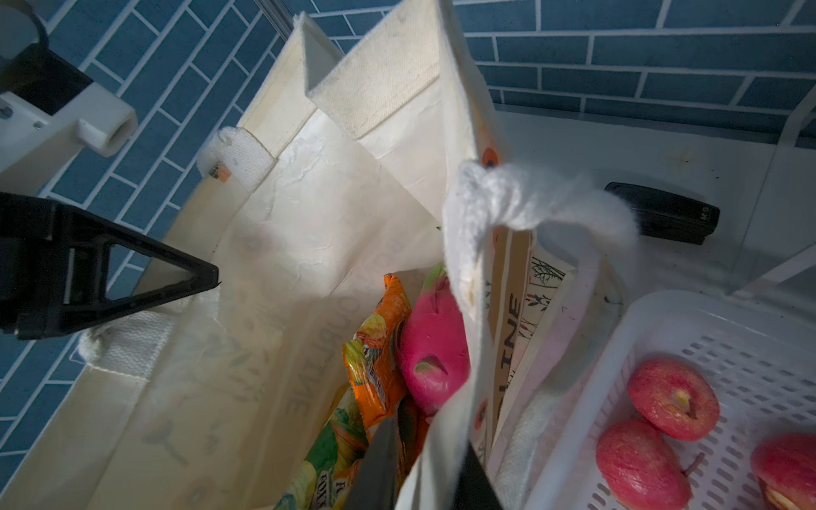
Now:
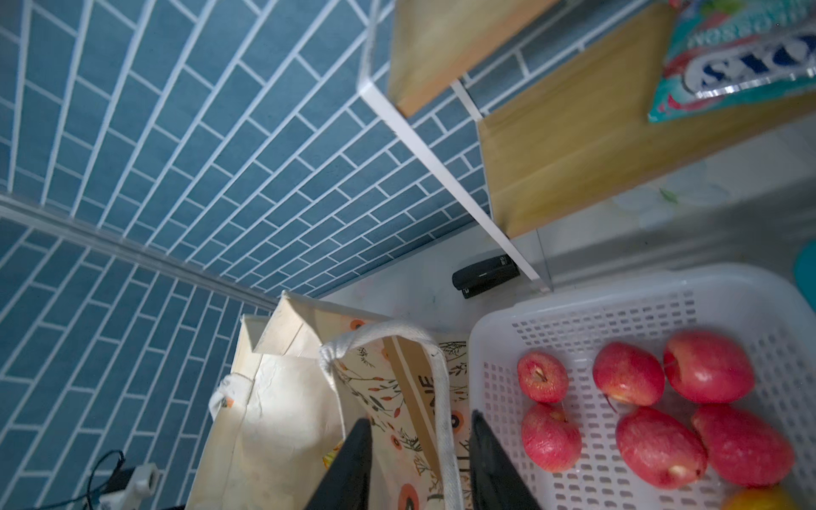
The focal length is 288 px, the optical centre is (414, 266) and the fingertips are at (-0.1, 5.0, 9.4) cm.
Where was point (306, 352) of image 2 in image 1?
[394, 158]
